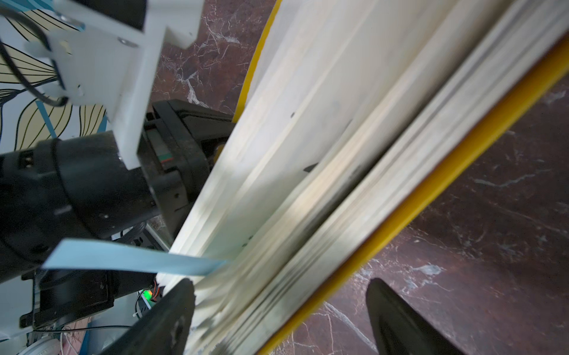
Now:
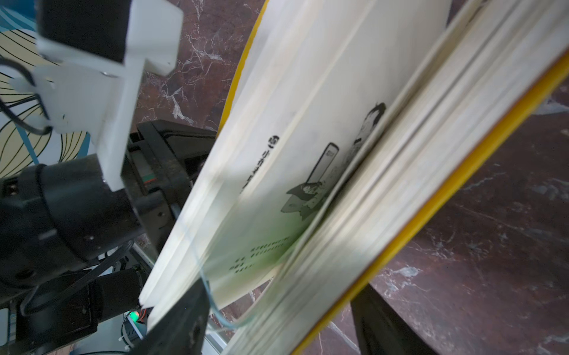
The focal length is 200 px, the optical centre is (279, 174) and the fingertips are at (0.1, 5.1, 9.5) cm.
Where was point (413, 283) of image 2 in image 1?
[434, 282]
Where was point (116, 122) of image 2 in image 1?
[133, 95]
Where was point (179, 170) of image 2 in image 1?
[196, 151]
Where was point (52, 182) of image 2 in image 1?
[67, 157]
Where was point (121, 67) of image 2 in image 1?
[141, 35]
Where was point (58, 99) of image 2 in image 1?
[75, 68]
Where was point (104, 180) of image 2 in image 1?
[119, 158]
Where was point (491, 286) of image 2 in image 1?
[524, 290]
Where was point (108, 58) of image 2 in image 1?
[127, 23]
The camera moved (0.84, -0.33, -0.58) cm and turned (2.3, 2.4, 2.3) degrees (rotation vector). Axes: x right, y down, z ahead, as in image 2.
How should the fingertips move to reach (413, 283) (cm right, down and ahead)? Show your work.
Same point in image 1: (434, 282)
Lens distortion: small
Without the rotation = (434, 282) rotated by (-2.3, -2.4, -2.3) degrees = (428, 283)
Shift in x = 428 - 413 = 15 px
Pixels from centre = 428 - 279 = 149 px
Depth = (focal length * move right - pixels from centre * move ahead) / shift = (200 * 0.84 - 149 * (-0.58)) / 15 = (168 - (-86.42)) / 15 = 254.42 / 15 = 17.0 cm
Right of the camera ≈ 11.4 cm
Down from the camera ≈ 8.7 cm
From the fingertips = (right, down, depth) - fingertips = (11.4, 8.7, 17.0) - (0.1, 5.1, 9.5) = (11.3, 3.6, 7.5) cm
If I closed now, would that point be between the fingertips? no
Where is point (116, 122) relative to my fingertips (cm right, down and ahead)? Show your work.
Same point in image 1: (133, 95)
Lens distortion: small, but non-square pixels can throw off triangulation
Estimated depth ≈ 9.4 cm
Right of the camera = (x - centre x) * depth / focal length = (116 - 279) * 9.4 / 200 = -7.7 cm
Down from the camera = (y - centre y) * depth / focal length = (122 - 174) * 9.4 / 200 = -2.4 cm
From the fingertips = (right, down, depth) - fingertips = (-7.7, -2.4, 9.4) - (0.1, 5.1, 9.5) = (-7.8, -7.5, -0.1) cm
If I closed now, would that point be between the fingertips? no
